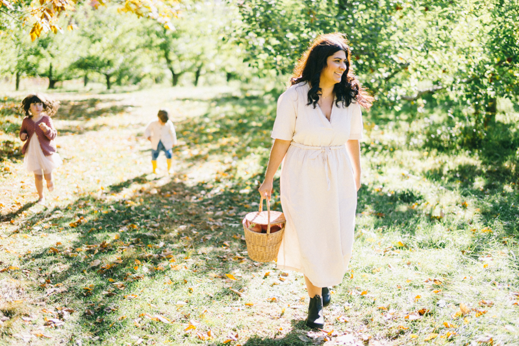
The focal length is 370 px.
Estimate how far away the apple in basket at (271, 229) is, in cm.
320.6
